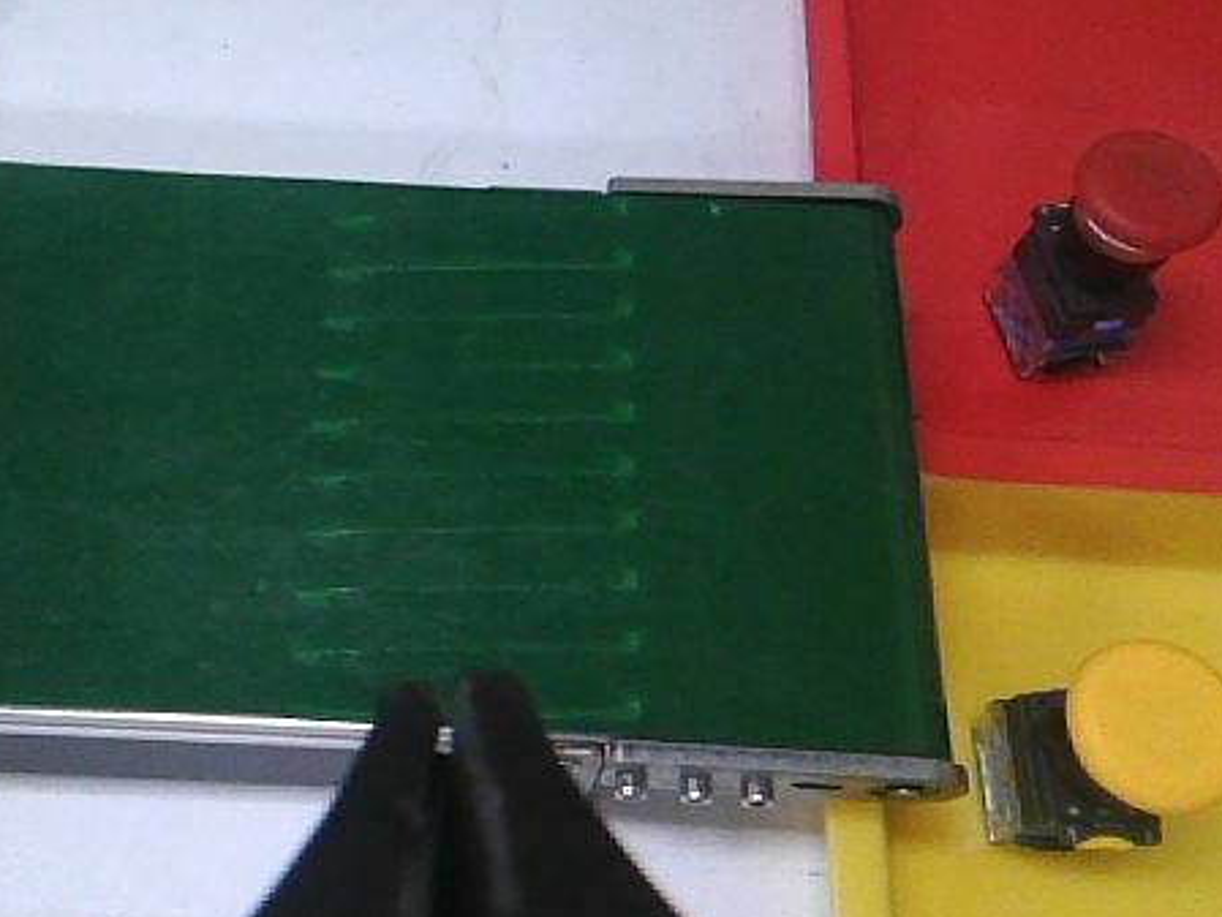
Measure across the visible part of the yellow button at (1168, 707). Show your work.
Physical size ≈ 3.6 cm
Endpoints: (1123, 797), (1194, 656)
Size in pixels = √((1194 − 1123)² + (797 − 656)²) = 158 px
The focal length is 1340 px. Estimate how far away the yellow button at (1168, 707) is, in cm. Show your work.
Depth = focal length × physical size ÷ size in pixels = 1340 × 3.6 ÷ 158 = 30.5 cm
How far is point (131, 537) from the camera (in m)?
0.32
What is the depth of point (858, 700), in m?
0.30
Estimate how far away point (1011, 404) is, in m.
0.41
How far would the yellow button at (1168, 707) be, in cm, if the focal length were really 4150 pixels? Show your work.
Depth = focal length × physical size ÷ size in pixels = 4150 × 3.6 ÷ 158 = 94.6 cm
